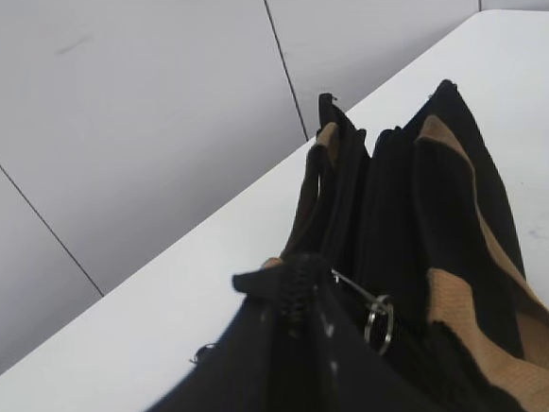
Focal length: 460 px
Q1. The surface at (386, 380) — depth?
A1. around 7.6 cm

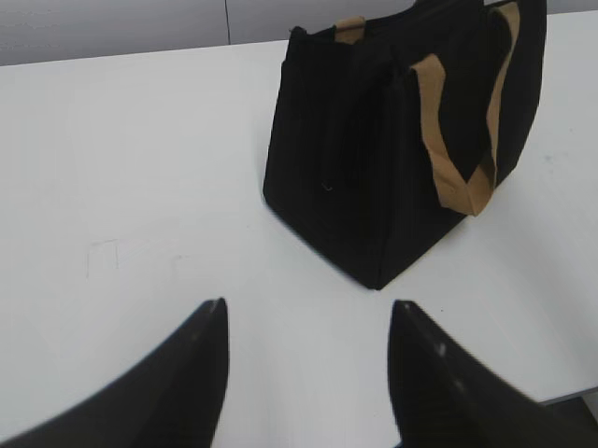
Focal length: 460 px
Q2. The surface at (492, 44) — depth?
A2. around 31.3 cm

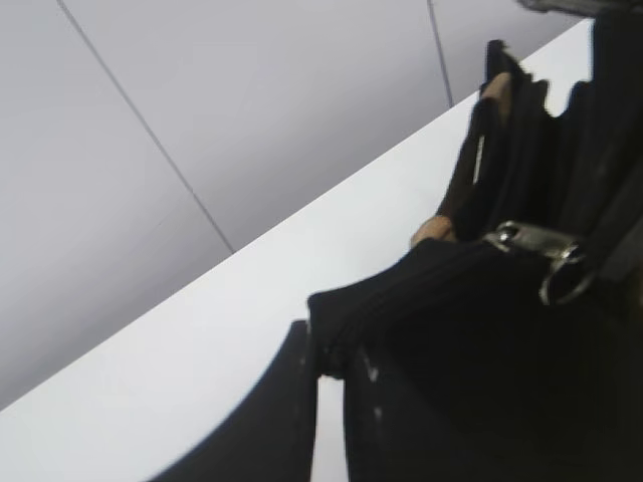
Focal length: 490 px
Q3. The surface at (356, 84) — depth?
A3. around 61.5 cm

